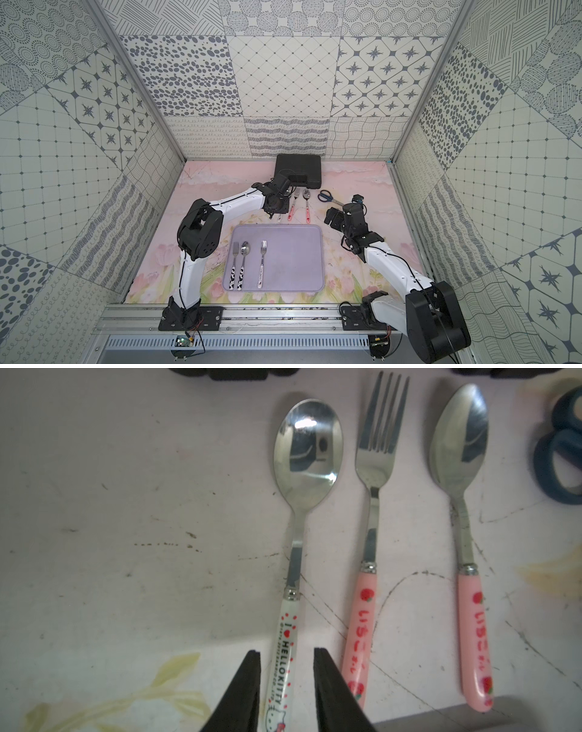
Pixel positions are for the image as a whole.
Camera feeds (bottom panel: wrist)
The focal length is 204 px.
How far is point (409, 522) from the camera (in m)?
0.12
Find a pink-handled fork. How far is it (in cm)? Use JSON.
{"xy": [371, 525], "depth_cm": 11.8}
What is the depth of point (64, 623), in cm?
10.8
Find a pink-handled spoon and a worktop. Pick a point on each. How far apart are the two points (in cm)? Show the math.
Pink-handled spoon: pixel (464, 538), depth ≈ 12.2 cm
Worktop: pixel (126, 525), depth ≈ 10.9 cm
Offset across the image ≈ 19.2 cm
Depth offset = 12.2 − 10.9 = 1.3 cm
Total distance = √(offset across the image² + depth offset²) = √(19.2² + 1.3²) = 19.2 cm
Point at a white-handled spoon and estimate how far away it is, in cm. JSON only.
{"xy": [293, 564], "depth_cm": 11.6}
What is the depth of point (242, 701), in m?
0.07
